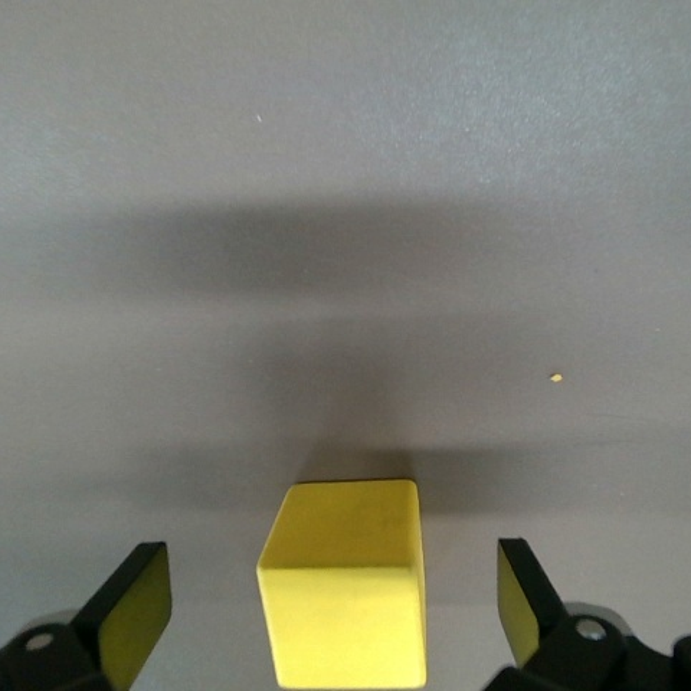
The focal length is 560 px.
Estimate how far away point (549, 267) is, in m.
0.183
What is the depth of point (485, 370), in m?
0.195
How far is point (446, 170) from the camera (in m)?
0.178
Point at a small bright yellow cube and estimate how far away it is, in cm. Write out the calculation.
Position in the image: (340, 565)
Edges: (260, 587), (424, 583)
Span in the image = sqrt((424 - 260)^2 + (587 - 583)^2) = 164 px
True span: about 5.0 cm
Distance = focal length * true span / span in the image = 560 * 5.0 / 164 = 17.1 cm
